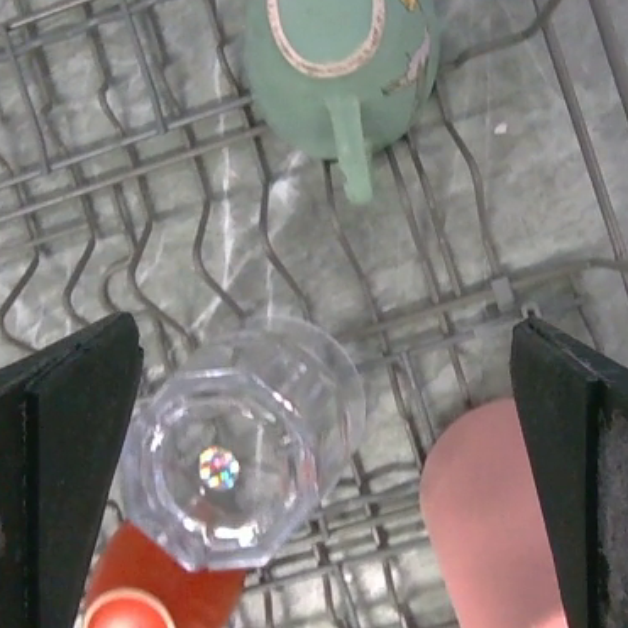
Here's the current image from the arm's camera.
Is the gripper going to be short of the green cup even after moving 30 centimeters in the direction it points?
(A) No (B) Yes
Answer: (A)
